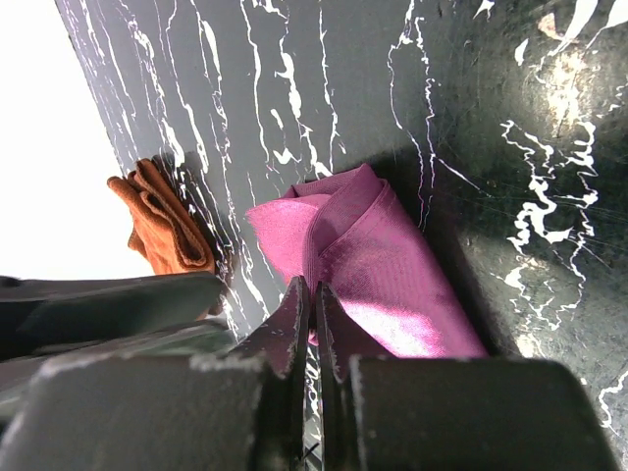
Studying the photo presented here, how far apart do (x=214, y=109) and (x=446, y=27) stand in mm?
170

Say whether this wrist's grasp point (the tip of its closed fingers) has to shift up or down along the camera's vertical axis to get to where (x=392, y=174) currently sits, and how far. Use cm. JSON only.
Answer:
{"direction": "up", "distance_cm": 4.6}

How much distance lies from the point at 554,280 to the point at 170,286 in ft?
0.45

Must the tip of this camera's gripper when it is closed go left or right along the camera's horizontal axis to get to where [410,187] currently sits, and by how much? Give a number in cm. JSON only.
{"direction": "right", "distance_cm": 3.8}

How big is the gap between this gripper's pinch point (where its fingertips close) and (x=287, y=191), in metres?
0.07

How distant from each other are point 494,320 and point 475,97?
0.268ft

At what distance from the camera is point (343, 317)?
10.3 centimetres

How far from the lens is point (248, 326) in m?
0.38

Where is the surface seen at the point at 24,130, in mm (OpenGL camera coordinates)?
(-375, 140, -484)

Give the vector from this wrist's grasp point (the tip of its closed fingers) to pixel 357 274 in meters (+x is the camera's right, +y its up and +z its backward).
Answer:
(0.017, 0.006, 0.006)

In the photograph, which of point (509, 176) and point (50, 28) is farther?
point (50, 28)

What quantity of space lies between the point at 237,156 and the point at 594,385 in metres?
0.21

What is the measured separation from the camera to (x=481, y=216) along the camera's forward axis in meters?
0.13

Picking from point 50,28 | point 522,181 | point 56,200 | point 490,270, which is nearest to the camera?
point 522,181

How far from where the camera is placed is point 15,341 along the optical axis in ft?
0.47

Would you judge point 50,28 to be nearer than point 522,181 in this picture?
No

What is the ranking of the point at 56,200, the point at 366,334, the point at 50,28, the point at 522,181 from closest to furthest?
the point at 366,334, the point at 522,181, the point at 50,28, the point at 56,200

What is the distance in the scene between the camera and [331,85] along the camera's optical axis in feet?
0.52

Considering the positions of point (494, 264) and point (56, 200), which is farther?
point (56, 200)

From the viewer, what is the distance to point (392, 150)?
14.9 centimetres

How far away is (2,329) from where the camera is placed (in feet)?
0.46

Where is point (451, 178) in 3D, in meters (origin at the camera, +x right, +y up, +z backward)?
(0.047, 0.022, -0.134)

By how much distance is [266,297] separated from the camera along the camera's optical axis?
12.25 inches

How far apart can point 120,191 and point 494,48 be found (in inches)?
14.09

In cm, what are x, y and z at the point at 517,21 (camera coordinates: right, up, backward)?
(5.2, 5.7, -9.9)

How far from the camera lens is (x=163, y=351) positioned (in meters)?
0.13

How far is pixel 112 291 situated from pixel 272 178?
4.33 inches
